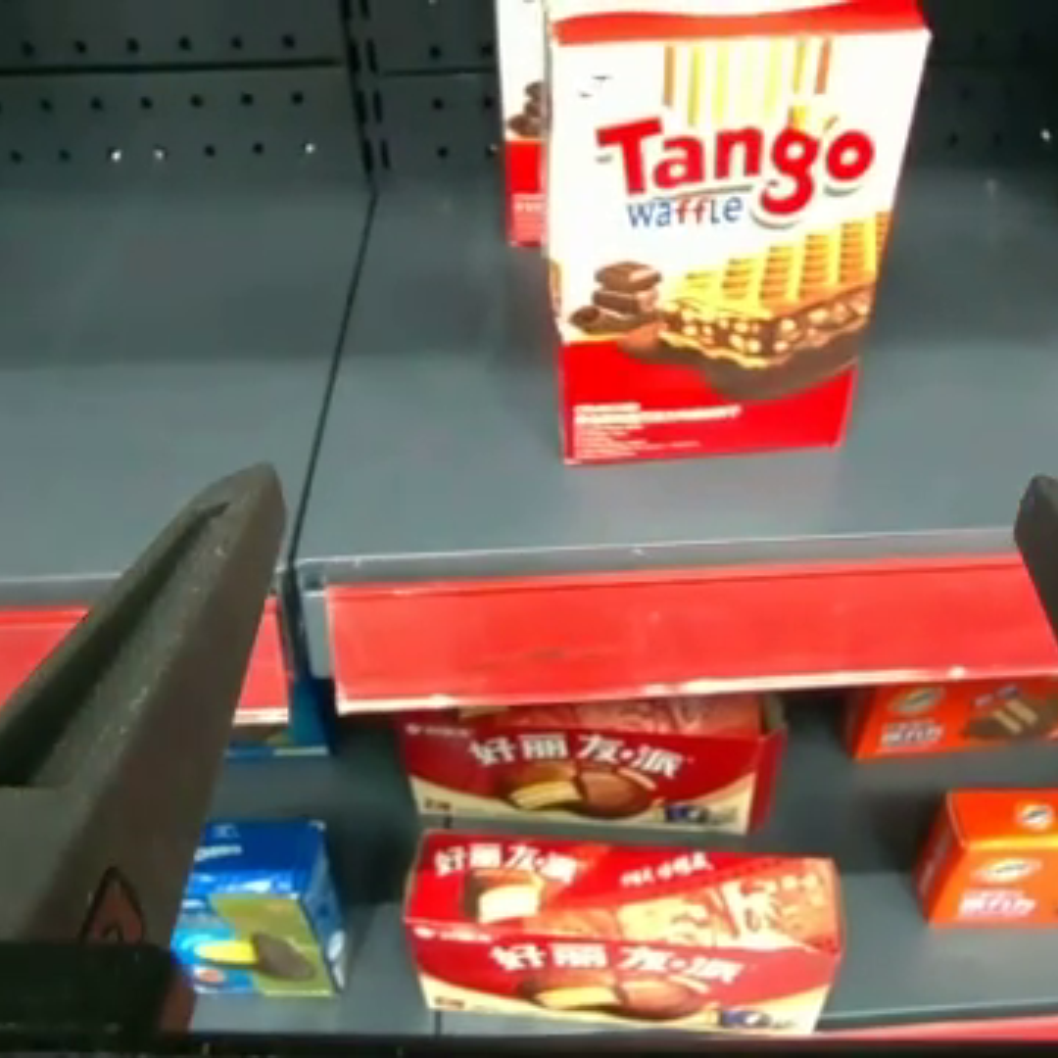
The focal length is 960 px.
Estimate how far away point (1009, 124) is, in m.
0.492
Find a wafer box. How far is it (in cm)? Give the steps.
Pixel: (727, 218)
Edge pixels: (545, 232), (889, 232)
Apparent size = 889 - 545 = 344 px
Real size ≈ 10.0 cm
Depth = focal length × real size / apparent size = 960 × 10.0 / 344 = 27.9 cm
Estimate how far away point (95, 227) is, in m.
0.444
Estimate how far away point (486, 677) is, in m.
0.290
